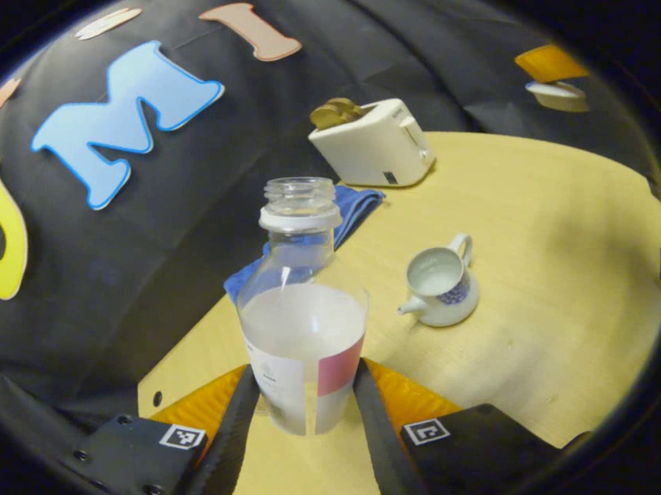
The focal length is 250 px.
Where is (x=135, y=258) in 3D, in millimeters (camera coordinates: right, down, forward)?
(-404, 21, 405)

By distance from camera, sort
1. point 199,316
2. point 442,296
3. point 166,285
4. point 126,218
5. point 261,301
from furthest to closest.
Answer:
point 199,316, point 166,285, point 126,218, point 442,296, point 261,301

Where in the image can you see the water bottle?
(303, 316)

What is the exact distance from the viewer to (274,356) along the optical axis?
92 mm

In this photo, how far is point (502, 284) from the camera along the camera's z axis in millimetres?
240

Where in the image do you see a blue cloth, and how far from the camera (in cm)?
(355, 206), 45.1 cm

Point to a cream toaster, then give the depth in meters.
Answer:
[374, 143], 0.388 meters

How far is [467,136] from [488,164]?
0.487ft

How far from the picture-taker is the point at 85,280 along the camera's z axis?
1.111ft

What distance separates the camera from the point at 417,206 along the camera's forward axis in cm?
41.8

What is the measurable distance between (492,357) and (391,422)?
19.2 cm

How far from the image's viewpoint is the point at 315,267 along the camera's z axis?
98mm

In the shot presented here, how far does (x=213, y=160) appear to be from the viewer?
445 mm

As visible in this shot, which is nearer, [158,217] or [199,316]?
[158,217]

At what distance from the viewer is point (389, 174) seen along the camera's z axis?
0.442m

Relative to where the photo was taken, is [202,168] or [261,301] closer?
[261,301]

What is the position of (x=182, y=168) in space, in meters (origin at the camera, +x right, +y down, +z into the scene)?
(-0.290, -0.186, 0.414)

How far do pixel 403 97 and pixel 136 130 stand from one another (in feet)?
1.975

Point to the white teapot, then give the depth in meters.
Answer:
(442, 282), 0.239 meters

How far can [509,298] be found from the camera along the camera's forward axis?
224 mm

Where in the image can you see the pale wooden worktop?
(538, 301)

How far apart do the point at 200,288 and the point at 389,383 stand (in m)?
0.520
